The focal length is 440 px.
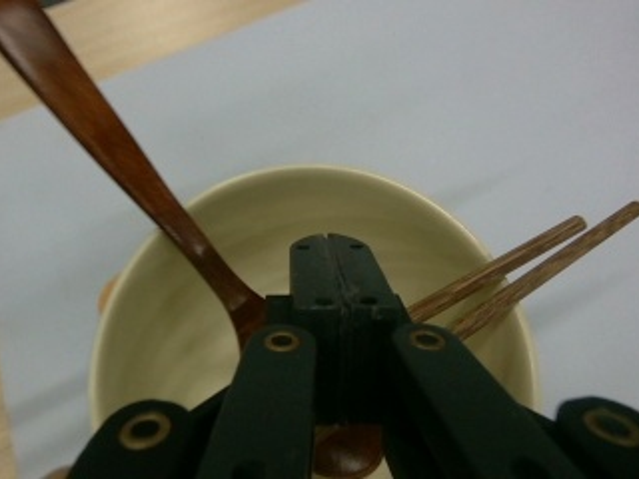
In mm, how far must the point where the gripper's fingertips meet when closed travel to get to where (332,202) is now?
40

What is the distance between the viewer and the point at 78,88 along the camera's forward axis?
115 millimetres

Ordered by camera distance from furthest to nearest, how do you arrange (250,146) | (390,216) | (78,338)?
(250,146) → (78,338) → (390,216)

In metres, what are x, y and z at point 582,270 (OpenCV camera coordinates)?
(0.117, 0.014, 0.201)

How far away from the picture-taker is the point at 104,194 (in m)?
0.212

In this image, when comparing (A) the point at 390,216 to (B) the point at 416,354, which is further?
(A) the point at 390,216

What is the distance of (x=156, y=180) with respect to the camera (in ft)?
0.412

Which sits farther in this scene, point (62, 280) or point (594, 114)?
point (594, 114)

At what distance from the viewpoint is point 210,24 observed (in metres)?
0.275

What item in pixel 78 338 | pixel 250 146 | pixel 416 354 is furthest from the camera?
pixel 250 146

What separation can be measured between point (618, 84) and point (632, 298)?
11.6cm

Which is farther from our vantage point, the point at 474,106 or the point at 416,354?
the point at 474,106

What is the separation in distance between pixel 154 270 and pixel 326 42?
0.175 m

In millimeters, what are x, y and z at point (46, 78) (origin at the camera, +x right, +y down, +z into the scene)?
(-74, -43, 111)

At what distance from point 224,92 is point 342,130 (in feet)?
0.225

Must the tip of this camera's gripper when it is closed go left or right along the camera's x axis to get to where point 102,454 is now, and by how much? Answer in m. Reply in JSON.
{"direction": "left", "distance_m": 0.028}

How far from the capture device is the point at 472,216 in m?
0.210

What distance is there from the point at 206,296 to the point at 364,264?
7.9 cm

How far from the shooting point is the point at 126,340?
0.419 feet

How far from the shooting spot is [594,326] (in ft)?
0.631

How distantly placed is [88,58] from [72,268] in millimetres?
149

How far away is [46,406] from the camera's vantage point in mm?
176

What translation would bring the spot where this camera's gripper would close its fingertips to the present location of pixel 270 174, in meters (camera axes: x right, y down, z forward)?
(-0.018, -0.028, 0.024)

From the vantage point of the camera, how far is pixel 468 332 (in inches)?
4.84

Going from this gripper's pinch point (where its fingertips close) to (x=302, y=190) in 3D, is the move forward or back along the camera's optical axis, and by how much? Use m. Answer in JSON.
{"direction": "forward", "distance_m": 0.031}

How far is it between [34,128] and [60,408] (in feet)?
0.488

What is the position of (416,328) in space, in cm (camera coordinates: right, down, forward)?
(1.7, 1.5, 7.6)
